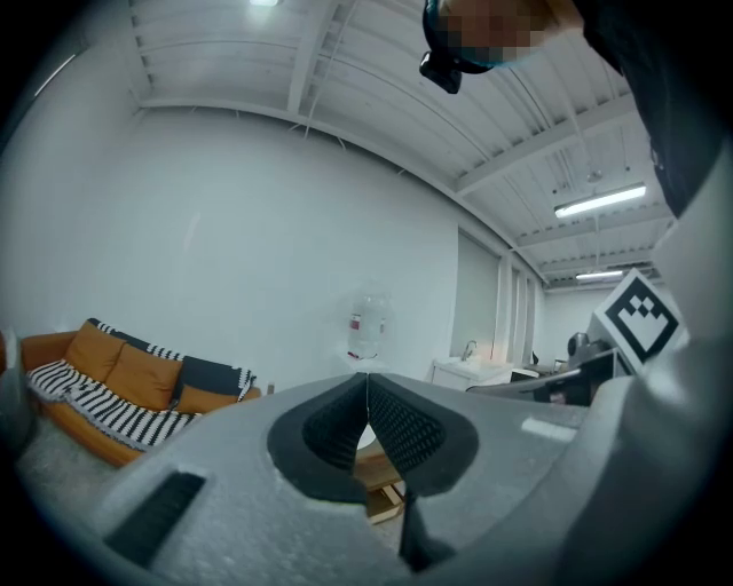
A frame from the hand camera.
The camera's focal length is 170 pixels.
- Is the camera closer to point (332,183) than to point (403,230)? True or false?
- True.
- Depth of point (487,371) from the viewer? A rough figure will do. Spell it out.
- One hundred forty-nine centimetres.
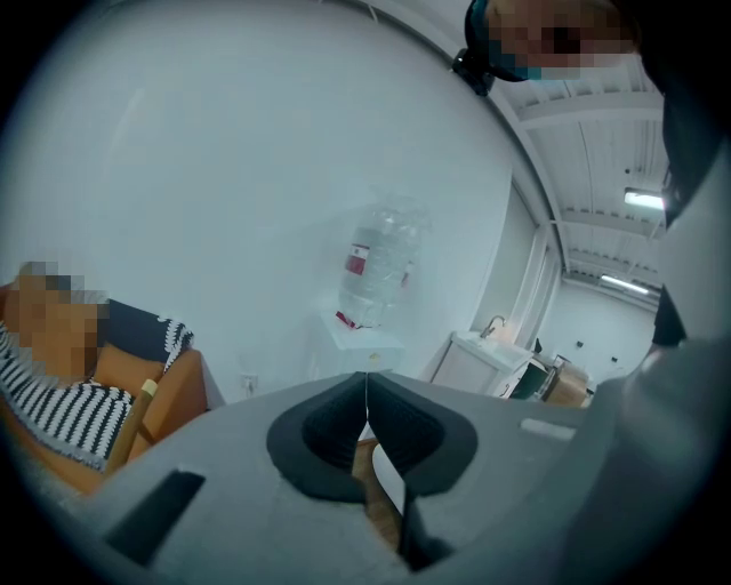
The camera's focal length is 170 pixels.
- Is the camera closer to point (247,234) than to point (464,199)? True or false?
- True.
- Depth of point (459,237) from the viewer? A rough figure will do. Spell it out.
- One hundred three centimetres.
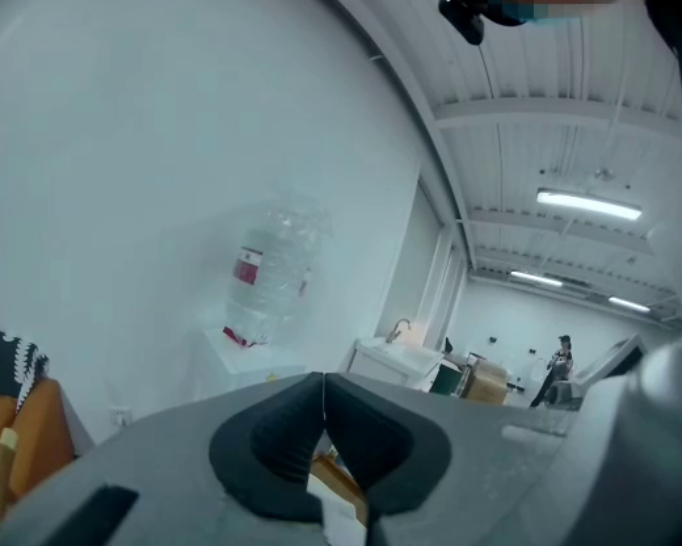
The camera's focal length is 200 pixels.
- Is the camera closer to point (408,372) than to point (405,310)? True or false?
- True.
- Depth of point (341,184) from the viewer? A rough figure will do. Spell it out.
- One hundred two centimetres.
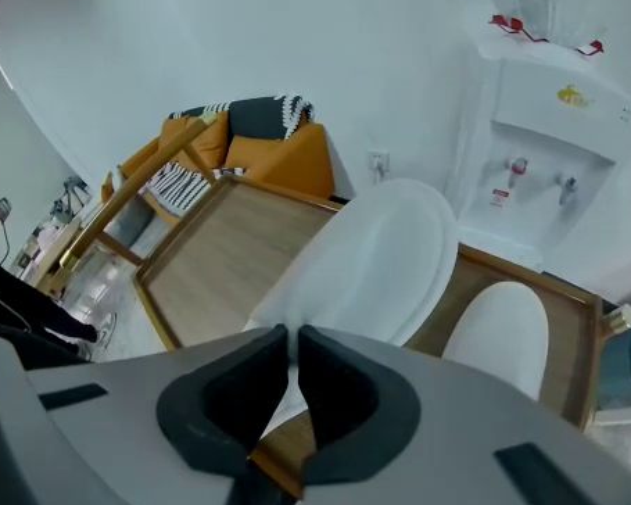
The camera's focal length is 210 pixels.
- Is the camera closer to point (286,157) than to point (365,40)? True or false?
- False.
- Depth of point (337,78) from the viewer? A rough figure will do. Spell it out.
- Fifty-eight centimetres.
